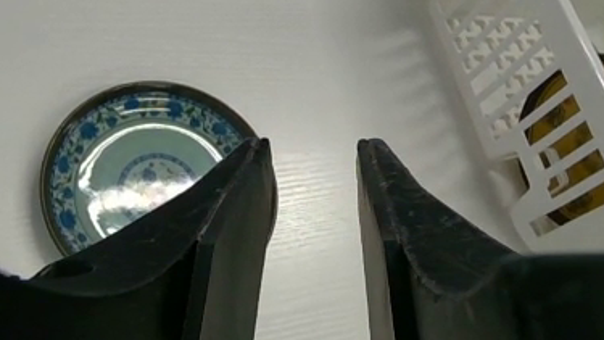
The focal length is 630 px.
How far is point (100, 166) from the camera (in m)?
0.396
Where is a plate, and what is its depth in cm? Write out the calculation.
Pixel: (140, 142)
Opposite edges: (42, 201), (215, 98)
Size in pixels = √((215 - 42)² + (201 - 98)²) = 201 px
True size ≈ 13.2 cm
Depth = focal length × true size / size in pixels = 630 × 13.2 / 201 = 41.4 cm
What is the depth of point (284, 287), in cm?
41.6
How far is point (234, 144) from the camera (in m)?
0.445
